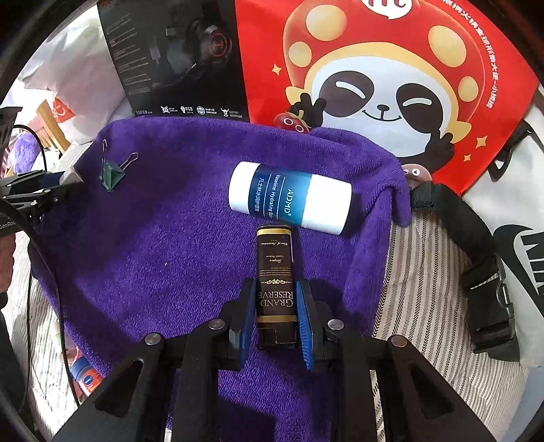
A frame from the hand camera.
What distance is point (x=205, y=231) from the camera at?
14.6 centimetres
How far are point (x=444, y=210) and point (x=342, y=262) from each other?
10.6 centimetres
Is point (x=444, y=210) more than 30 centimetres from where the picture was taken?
No
